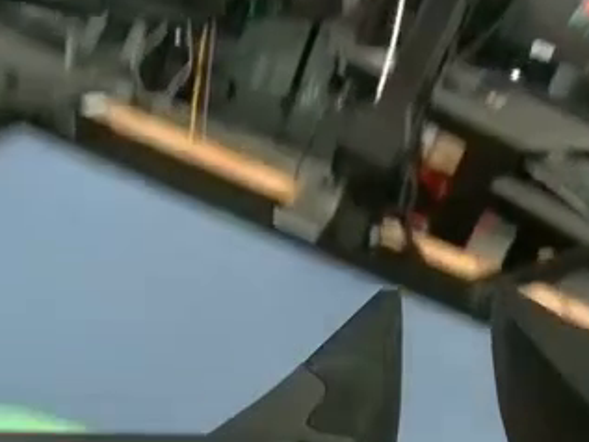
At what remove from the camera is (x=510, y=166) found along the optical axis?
93.5 centimetres

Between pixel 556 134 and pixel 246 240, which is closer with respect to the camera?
pixel 246 240

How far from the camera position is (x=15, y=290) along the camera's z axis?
44.9 centimetres

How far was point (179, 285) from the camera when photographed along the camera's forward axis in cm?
51.5

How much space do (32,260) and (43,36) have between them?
325.8 centimetres

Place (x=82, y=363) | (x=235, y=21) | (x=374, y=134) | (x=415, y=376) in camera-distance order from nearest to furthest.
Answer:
(x=235, y=21)
(x=82, y=363)
(x=415, y=376)
(x=374, y=134)

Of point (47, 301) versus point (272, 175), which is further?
point (272, 175)

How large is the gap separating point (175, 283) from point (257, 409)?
1.510ft

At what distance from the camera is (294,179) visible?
2.503ft

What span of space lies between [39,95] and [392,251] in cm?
263.5

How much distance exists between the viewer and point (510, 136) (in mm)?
925

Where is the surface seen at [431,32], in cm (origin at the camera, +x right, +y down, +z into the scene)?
(13.0, -17.9, 55.4)

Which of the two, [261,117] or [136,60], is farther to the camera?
[261,117]

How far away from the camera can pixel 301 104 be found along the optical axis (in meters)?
3.345

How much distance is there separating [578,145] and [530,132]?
6.38 inches

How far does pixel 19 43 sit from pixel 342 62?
113.68 inches

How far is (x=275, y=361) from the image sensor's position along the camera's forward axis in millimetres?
465

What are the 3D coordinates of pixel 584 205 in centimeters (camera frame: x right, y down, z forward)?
(44.8, -2.4, 87.4)

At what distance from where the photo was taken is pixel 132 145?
0.708 meters

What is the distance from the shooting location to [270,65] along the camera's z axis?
10.903 ft

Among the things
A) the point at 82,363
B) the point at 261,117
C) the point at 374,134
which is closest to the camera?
the point at 82,363

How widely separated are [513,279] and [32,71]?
311.2 cm

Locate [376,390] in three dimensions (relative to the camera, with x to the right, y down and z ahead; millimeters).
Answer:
(9, 19, 68)
